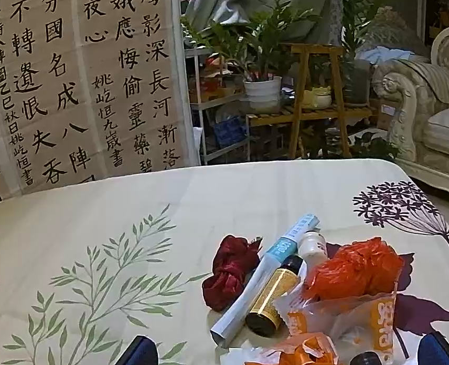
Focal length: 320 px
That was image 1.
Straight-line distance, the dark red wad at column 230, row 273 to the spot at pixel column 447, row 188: 156.0cm.
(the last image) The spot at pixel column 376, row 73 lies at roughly 152.4cm from the camera.
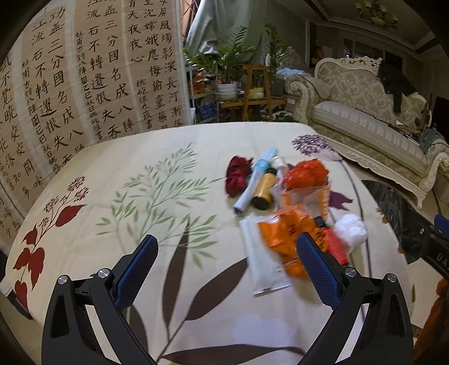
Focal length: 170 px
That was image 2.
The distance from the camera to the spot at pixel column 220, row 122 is 154.0cm.
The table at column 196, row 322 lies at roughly 12.0cm from the camera.
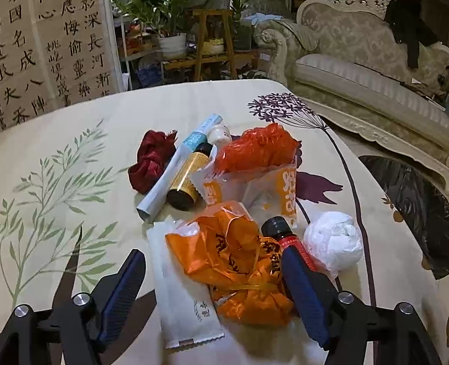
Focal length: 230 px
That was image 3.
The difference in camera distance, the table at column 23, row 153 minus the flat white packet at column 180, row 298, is 12.8cm.
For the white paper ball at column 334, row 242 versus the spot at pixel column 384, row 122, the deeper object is the spot at pixel column 384, row 122.
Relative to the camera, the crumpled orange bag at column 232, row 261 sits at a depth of 12.1cm.
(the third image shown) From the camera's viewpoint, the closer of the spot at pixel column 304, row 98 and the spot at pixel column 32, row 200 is the spot at pixel column 32, row 200.
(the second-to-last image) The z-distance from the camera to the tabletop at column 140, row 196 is 24.8cm.
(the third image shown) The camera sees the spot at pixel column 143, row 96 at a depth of 37.1cm.
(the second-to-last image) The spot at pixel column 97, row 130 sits 67.1cm from the camera.
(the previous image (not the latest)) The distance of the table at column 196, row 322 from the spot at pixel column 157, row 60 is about 108.4cm.
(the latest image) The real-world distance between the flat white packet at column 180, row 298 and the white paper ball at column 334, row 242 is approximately 10.2cm.
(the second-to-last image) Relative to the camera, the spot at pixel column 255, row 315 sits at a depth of 12.5cm.
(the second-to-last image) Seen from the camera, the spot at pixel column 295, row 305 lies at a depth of 12.7cm.
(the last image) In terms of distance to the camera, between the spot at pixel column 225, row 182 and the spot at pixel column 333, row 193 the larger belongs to the spot at pixel column 333, row 193.
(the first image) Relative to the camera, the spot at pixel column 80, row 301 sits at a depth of 26.7cm.
